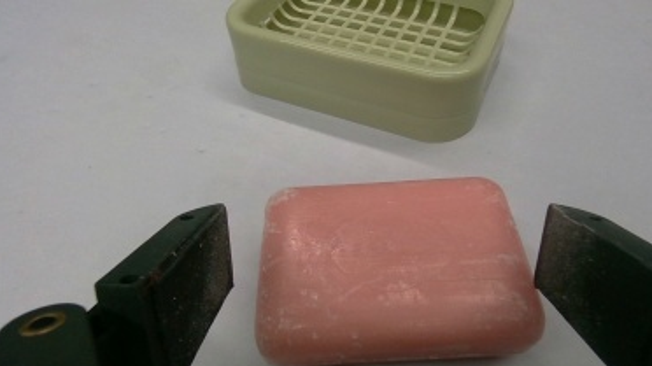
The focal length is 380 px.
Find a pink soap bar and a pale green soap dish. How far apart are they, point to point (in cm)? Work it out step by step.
Pink soap bar: pixel (396, 279), depth ≈ 10.2 cm
Pale green soap dish: pixel (384, 63), depth ≈ 14.8 cm
Difference across the image ≈ 7.6 cm
Depth difference = 14.8 − 10.2 = 4.6 cm
Total distance = √(difference across the image² + depth difference²) = √(7.6² + 4.6²) = 8.9 cm
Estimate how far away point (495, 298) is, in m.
0.099
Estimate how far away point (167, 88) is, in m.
0.197
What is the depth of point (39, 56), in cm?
22.0
